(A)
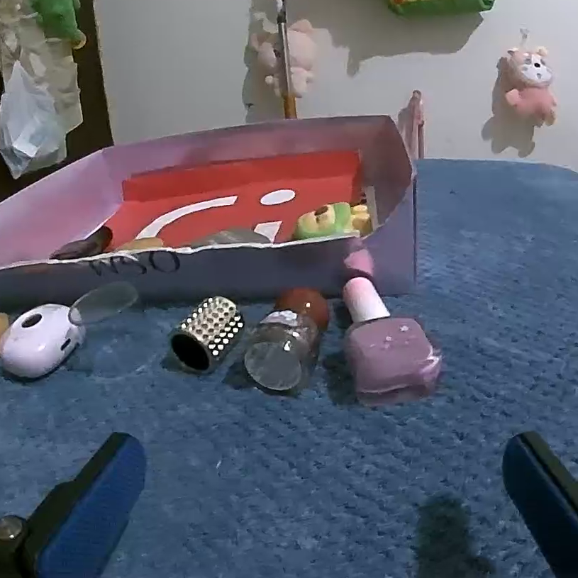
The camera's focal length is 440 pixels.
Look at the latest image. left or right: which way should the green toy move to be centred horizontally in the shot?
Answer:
Right
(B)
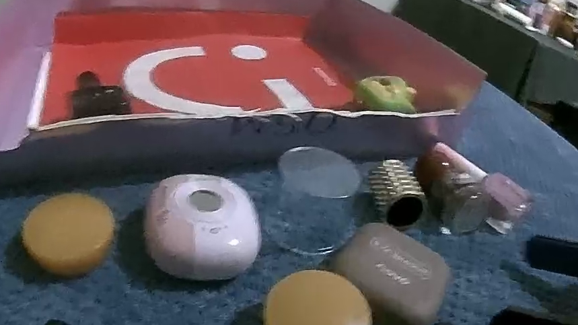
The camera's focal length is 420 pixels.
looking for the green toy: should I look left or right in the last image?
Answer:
Right
